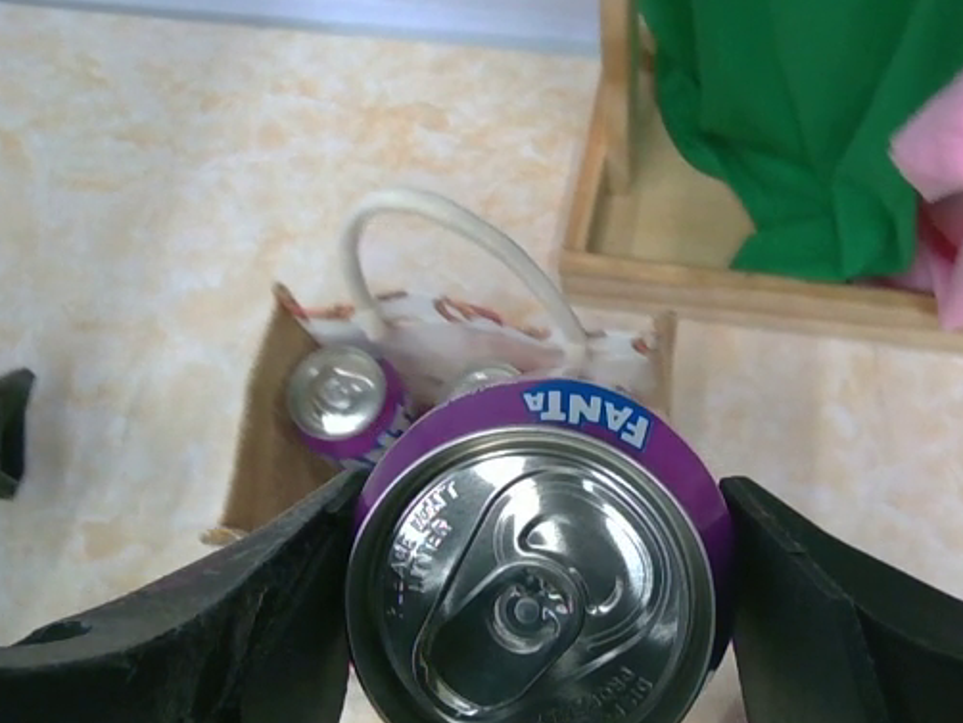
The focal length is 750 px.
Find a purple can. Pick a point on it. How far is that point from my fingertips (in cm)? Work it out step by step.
Where the fingertips would meet: pixel (550, 484), depth ≈ 14.9 cm
Purple can: pixel (541, 562), depth ≈ 10.5 cm
Forward = object depth - fingertip depth = 10.5 - 14.9 = -4.4 cm
Right of the fingertips ≈ 0.0 cm
Down from the fingertips ≈ 0.5 cm
Total distance = √(forward² + right² + down²) = √((-4.4)² + 0.0² + 0.5²) = 4.4 cm
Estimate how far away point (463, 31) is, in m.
0.649
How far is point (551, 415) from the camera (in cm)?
10.6
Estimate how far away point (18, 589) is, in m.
0.499
